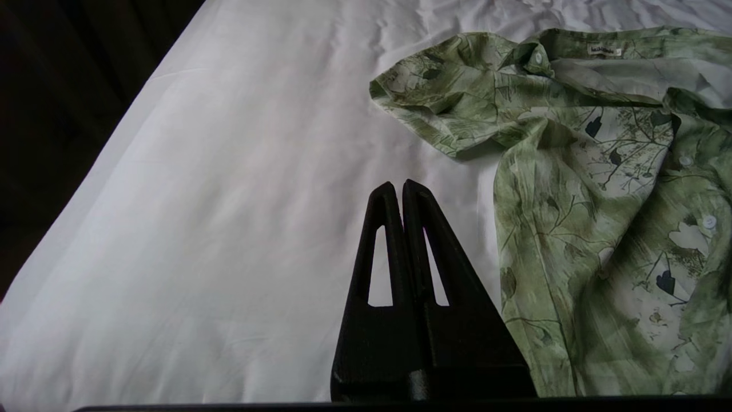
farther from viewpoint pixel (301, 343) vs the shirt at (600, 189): The shirt at (600, 189).
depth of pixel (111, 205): 34.0 centimeters.
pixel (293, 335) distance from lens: 30.2 centimeters.
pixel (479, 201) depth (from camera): 38.2 centimeters.
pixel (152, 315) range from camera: 30.6 centimeters.
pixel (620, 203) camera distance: 36.7 centimeters.
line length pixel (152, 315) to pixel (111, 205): 11.4 centimeters.
